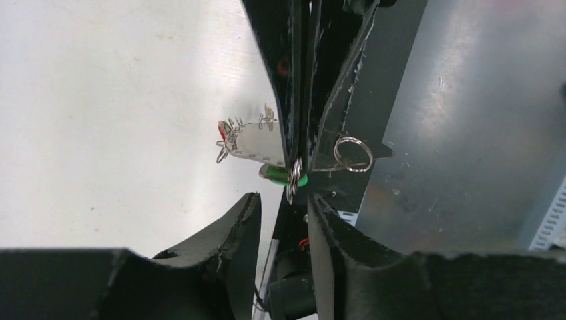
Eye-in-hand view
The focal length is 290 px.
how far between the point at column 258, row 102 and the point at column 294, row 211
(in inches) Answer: 6.9
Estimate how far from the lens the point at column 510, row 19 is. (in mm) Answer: 404
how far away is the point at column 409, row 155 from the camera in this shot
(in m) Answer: 0.445
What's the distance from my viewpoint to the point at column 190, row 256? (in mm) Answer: 69
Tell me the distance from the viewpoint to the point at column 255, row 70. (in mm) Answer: 390
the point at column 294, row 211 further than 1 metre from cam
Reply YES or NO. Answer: NO
